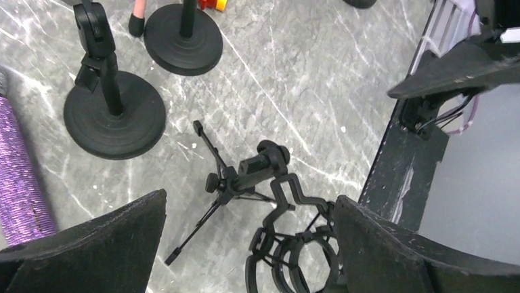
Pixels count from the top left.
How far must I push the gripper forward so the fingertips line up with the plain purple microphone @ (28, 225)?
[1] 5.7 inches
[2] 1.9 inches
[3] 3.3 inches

2

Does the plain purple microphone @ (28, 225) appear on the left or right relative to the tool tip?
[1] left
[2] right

1

